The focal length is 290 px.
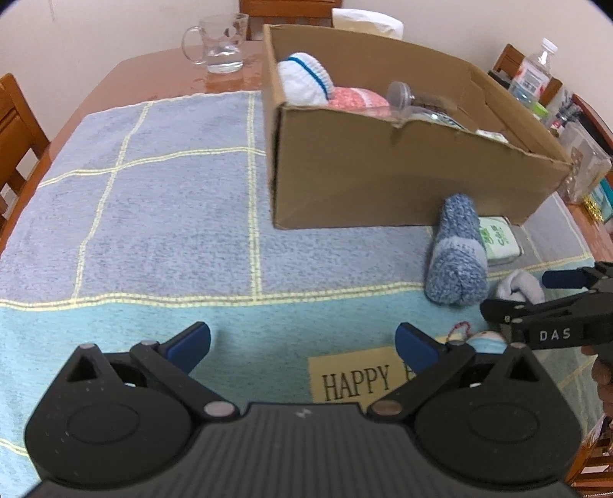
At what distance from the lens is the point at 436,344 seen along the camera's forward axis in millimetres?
103

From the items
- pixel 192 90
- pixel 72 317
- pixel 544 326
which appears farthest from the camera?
pixel 192 90

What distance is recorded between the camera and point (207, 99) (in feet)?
1.047

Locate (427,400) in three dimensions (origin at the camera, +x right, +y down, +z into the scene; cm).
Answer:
(3.2, 3.7, 6.3)

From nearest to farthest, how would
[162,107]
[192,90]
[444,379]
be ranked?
[444,379] → [162,107] → [192,90]

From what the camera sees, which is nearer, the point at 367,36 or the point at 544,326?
the point at 544,326

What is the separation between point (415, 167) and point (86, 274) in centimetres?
25.2

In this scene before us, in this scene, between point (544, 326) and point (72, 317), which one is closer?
point (544, 326)

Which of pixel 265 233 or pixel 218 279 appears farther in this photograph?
pixel 265 233

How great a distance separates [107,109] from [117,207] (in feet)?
0.787

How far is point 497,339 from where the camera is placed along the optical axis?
0.489 feet

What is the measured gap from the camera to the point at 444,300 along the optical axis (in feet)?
0.589

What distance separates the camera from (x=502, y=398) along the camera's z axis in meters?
0.053

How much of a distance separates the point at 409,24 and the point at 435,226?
3.910ft

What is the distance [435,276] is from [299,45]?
286 millimetres

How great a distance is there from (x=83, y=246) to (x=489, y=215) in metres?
0.371

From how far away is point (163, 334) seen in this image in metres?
0.164

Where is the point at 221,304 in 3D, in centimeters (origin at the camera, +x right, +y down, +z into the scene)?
(-5.4, 3.1, 18.2)

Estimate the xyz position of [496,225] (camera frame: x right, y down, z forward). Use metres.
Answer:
(0.185, -0.031, 0.227)

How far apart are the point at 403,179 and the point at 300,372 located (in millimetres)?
141

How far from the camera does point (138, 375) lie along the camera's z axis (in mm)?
82

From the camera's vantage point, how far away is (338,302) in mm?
194

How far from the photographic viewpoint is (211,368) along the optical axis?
0.160 metres
